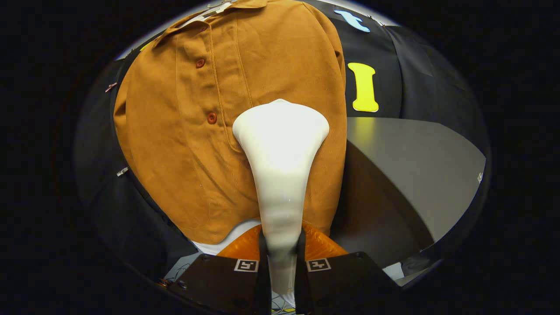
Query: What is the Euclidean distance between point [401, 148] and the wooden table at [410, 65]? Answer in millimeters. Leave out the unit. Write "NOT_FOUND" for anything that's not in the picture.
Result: NOT_FOUND
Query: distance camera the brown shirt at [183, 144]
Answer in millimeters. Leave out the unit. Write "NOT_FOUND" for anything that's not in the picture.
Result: 166
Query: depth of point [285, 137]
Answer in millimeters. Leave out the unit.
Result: 125
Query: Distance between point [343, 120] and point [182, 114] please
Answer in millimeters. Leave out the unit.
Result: 213
